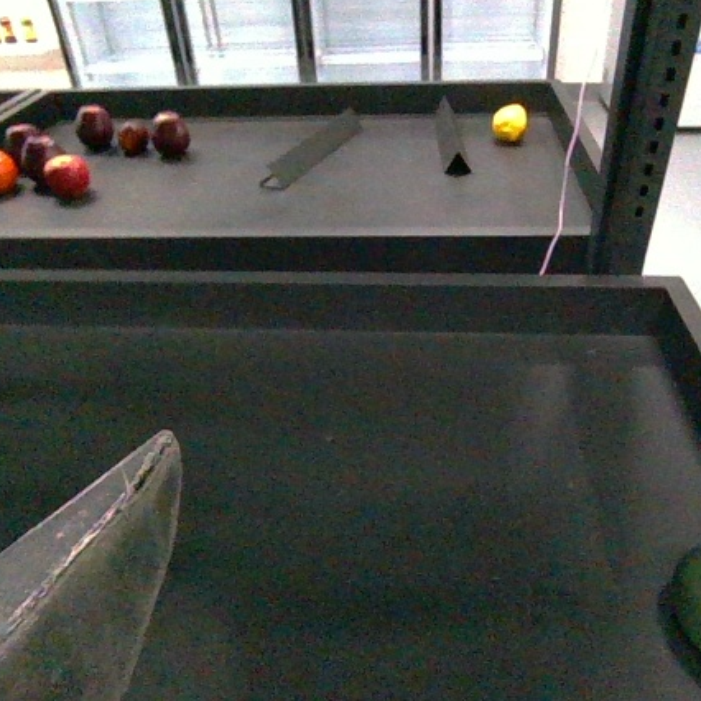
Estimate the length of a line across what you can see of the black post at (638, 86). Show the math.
Physical span ~ 6.9 cm
Edges: (614, 80), (681, 97)
Span in pixels = sqrt((681 - 614)**2 + (97 - 80)**2) = 69 px
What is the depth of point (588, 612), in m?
0.486
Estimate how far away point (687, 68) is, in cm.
63.6
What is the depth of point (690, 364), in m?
0.681
